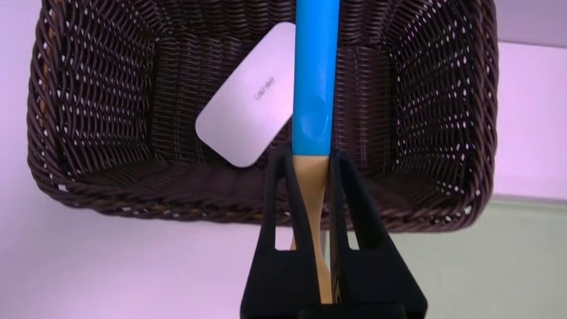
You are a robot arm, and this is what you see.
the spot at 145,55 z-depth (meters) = 0.294
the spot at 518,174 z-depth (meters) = 0.301
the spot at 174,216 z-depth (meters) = 0.195
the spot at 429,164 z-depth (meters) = 0.246
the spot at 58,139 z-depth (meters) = 0.207
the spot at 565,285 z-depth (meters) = 0.281
